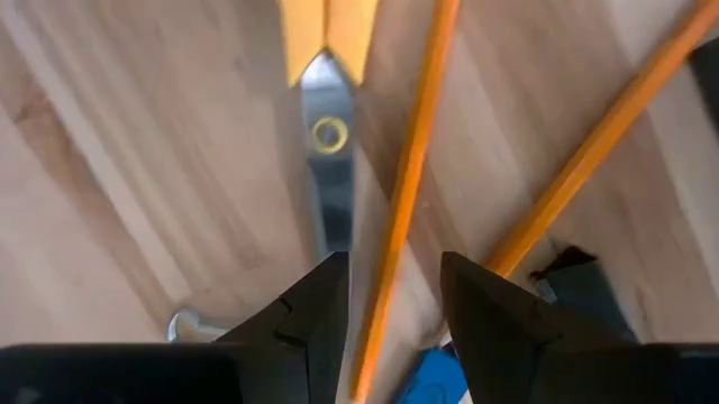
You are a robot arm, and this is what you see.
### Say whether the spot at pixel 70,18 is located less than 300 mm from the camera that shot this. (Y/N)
Y

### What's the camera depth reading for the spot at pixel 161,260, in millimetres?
128

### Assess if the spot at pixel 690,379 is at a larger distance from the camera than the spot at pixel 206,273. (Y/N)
N

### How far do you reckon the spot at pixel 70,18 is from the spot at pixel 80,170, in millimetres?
49

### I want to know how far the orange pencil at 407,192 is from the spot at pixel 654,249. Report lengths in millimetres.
82

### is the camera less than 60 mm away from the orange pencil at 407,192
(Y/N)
N

